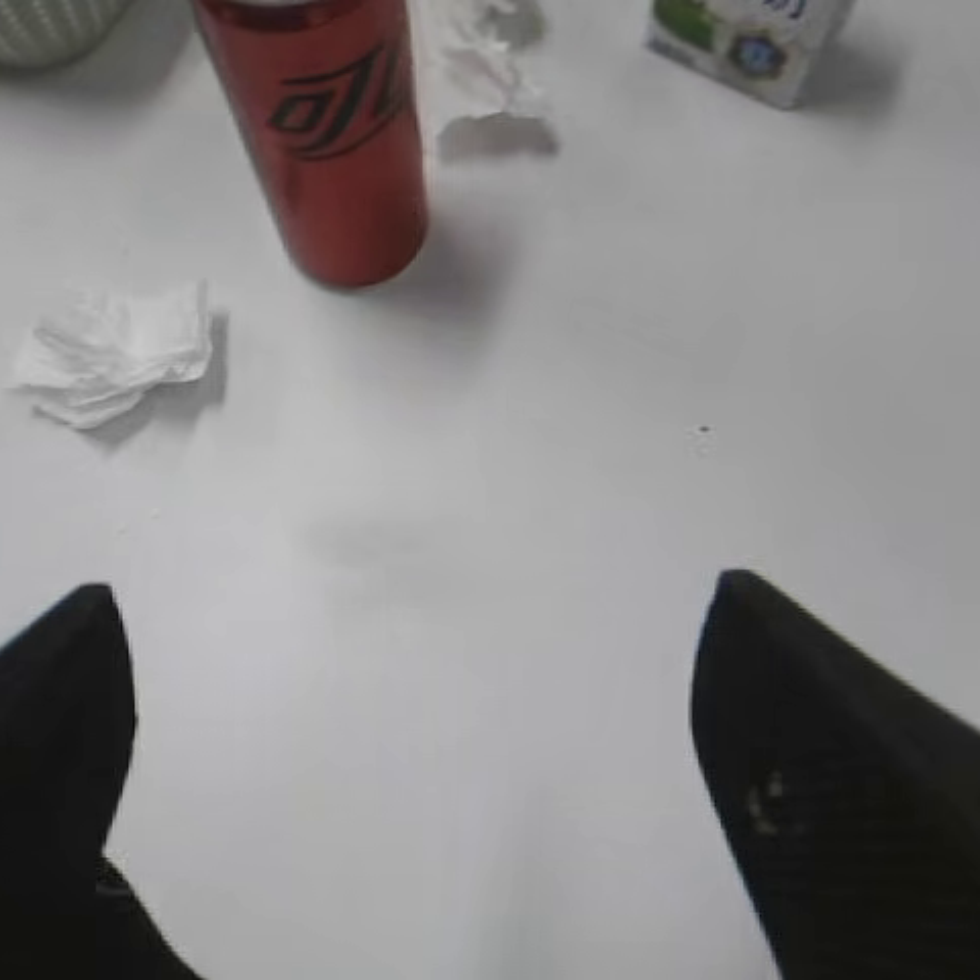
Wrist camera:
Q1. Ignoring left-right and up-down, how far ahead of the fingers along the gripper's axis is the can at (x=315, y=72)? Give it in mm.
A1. 173 mm

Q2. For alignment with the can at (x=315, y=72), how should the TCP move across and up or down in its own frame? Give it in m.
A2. 0.022 m left, 0.056 m up

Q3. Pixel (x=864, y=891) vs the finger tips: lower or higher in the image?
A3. lower

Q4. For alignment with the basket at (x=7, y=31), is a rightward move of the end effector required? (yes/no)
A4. no

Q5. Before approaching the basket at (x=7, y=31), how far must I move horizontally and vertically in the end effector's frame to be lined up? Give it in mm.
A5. 145 mm left, 61 mm up

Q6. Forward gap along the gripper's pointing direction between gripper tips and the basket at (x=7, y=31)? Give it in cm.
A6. 30.8 cm

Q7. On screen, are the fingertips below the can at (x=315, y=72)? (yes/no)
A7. yes

